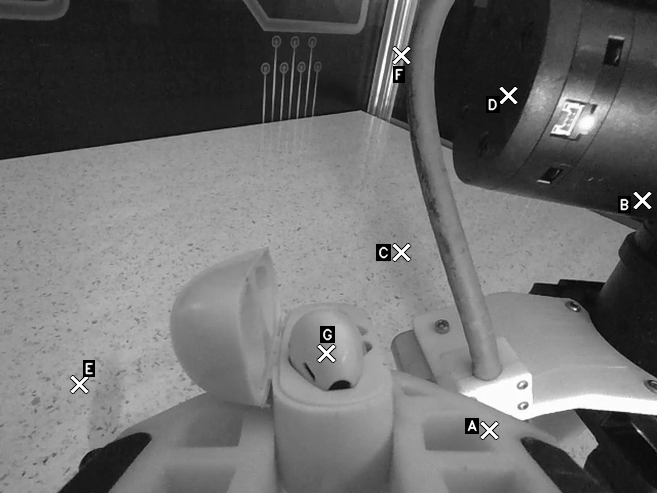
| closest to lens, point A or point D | Point A. |
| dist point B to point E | 28 centimeters. |
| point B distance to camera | 10 centimeters. |
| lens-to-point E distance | 24 centimeters. |
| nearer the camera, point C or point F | Point C. |
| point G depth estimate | 6 centimeters. |
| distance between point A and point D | 8 centimeters. |
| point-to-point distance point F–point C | 52 centimeters. |
